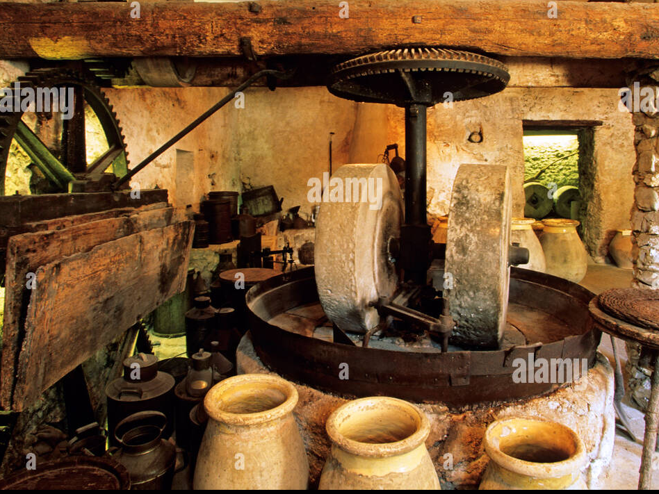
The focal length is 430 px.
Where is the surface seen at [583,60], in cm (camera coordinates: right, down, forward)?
(198, -146, 323)

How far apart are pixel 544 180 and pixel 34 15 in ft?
36.9

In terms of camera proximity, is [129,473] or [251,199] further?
[251,199]

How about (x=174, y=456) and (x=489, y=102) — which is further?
(x=489, y=102)

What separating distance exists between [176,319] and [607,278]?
21.0 feet

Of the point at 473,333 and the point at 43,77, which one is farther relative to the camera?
the point at 43,77

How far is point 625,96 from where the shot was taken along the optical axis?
3.24 m

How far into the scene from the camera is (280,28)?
2.75m

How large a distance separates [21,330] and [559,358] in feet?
8.06

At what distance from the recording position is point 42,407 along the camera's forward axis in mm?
3113

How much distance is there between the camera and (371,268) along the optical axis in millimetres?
2581

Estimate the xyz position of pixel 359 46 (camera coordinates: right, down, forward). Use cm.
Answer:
(20, -131, 275)

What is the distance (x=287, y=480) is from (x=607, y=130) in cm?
803

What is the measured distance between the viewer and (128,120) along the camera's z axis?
4585 mm

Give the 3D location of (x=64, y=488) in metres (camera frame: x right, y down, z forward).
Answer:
(-1.08, 0.98, 1.87)

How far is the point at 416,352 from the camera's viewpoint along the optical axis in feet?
6.79

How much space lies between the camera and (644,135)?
3.22m

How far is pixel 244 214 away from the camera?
6.43 meters

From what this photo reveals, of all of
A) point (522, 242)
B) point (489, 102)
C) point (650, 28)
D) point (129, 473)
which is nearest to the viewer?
point (129, 473)

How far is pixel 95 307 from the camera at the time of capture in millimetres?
2374

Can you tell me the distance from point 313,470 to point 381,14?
266 centimetres

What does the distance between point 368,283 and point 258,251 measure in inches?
150

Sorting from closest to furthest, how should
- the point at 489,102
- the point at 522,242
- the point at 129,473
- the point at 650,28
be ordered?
the point at 129,473, the point at 650,28, the point at 522,242, the point at 489,102
